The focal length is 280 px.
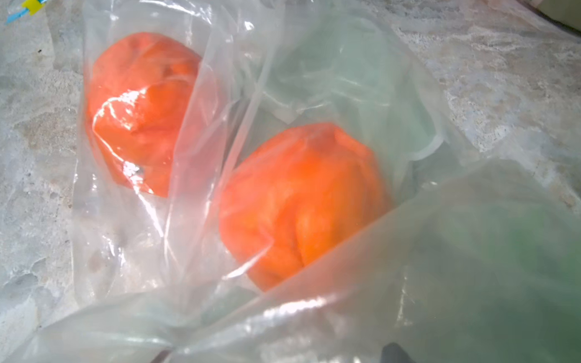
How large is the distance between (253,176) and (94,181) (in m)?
0.118

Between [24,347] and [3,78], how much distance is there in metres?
0.205

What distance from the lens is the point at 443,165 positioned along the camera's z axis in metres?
0.178

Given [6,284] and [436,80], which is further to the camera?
[436,80]

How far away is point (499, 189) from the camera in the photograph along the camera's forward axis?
17.1 cm

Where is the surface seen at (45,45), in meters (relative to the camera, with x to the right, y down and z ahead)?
(-0.211, -0.108, 0.237)

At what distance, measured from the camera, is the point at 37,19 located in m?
0.252

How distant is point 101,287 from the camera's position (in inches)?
5.81

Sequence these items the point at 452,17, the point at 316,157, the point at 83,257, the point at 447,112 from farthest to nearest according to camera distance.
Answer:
1. the point at 452,17
2. the point at 447,112
3. the point at 83,257
4. the point at 316,157

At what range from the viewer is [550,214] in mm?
164

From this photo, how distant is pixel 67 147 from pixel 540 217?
299 mm

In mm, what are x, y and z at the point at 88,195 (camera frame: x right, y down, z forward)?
(-130, 9, 174)

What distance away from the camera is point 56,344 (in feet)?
0.442

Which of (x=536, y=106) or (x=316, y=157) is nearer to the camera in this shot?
(x=316, y=157)

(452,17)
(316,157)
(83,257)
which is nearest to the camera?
(316,157)

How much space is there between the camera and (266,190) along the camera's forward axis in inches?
5.16

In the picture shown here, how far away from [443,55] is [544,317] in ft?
0.548

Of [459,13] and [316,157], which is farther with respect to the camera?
[459,13]

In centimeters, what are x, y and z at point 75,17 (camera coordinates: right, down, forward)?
(-19.5, -13.7, 25.1)

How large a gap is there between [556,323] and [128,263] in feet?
0.722

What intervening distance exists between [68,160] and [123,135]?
0.069 m

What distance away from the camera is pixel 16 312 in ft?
0.474

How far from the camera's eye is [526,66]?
213 millimetres
